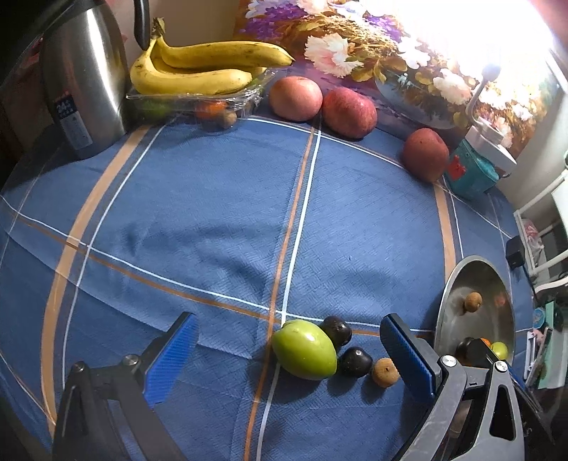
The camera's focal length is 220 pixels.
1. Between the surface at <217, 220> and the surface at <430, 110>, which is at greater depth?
The surface at <430, 110>.
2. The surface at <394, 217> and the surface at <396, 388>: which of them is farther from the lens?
The surface at <394, 217>.
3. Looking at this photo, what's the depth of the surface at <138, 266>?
Roughly 0.158 m.
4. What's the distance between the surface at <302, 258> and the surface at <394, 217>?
Roughly 0.126 m.
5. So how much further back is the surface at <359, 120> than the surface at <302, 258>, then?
Roughly 0.047 m.
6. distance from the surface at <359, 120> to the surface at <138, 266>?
Roughly 0.300 m.
